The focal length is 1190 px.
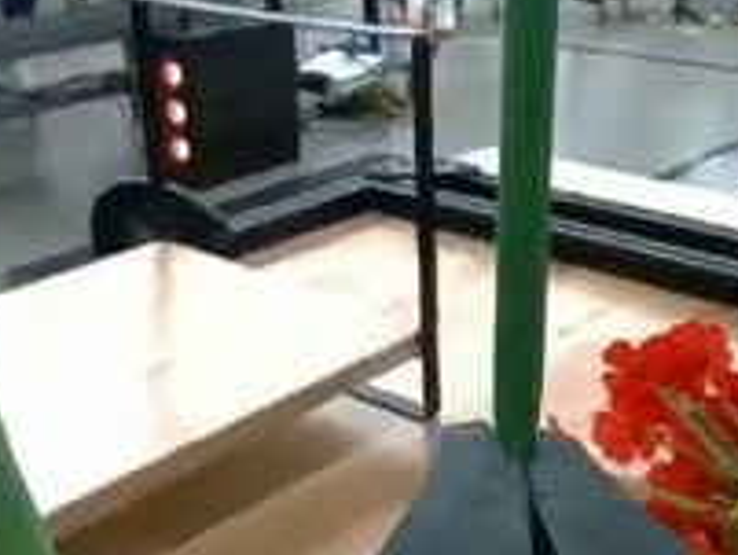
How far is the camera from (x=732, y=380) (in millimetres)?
497

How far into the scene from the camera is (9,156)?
4.223 meters

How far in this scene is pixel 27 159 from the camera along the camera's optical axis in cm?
417.2

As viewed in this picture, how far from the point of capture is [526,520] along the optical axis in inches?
3.41

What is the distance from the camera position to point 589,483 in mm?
93

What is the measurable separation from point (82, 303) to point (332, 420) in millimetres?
140

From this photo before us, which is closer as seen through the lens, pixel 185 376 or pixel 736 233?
pixel 185 376

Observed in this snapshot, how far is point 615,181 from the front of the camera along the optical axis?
89.1 cm

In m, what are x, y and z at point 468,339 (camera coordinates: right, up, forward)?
(0.054, -0.034, 0.647)

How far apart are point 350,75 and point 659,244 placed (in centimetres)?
396.2

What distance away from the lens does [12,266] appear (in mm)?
3250

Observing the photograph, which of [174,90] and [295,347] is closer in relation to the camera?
[295,347]

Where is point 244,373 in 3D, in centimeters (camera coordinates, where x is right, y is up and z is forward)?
(-5.3, -4.1, 51.0)

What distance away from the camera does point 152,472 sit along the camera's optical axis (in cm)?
44.2

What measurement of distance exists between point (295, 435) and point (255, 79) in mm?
3349

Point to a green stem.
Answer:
(541, 23)

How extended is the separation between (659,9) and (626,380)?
5.236 meters

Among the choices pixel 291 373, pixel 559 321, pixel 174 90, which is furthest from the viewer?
pixel 174 90
